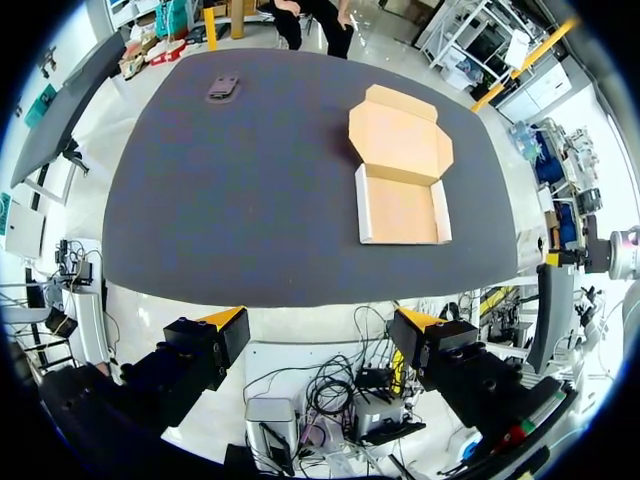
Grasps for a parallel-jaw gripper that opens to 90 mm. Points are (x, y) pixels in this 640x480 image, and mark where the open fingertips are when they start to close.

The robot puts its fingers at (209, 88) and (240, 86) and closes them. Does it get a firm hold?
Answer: Yes

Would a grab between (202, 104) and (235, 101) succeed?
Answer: No

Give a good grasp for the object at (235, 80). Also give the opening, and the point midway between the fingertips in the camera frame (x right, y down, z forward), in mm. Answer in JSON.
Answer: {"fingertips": [[209, 87], [240, 87]], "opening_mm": 85, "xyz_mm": [-234, -357, 380]}

